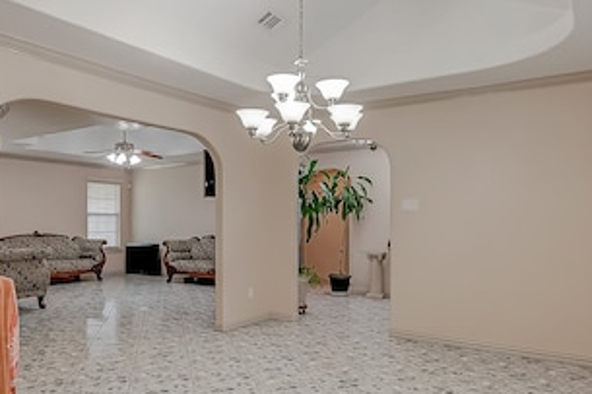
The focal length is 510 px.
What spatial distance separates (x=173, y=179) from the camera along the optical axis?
1120 centimetres

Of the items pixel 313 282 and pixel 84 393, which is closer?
pixel 84 393

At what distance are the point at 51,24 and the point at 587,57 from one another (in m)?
3.91

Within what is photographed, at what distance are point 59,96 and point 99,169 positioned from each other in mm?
7747

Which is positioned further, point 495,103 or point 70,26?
point 495,103

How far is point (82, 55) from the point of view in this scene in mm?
3714

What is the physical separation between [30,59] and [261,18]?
194 centimetres

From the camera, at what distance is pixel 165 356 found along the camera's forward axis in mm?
4358

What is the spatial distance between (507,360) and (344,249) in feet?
15.1

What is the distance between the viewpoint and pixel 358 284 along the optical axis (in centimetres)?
898

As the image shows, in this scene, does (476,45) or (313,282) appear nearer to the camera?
(476,45)

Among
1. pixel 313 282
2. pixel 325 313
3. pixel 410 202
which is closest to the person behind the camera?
pixel 410 202

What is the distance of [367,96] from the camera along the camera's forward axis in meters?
5.28

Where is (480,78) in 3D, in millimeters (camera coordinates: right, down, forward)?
(1552, -1012, 4767)

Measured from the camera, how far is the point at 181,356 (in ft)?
14.4

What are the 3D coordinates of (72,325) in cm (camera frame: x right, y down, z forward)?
(-266, 152, 558)

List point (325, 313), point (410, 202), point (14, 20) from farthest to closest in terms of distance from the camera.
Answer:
point (325, 313)
point (410, 202)
point (14, 20)

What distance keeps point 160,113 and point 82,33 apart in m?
1.38

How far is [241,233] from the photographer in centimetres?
564

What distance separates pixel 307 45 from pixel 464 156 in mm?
1857

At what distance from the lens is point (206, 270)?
947 centimetres

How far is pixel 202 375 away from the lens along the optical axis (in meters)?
3.85

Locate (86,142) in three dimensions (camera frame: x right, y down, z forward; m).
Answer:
(-4.07, -1.03, 9.31)
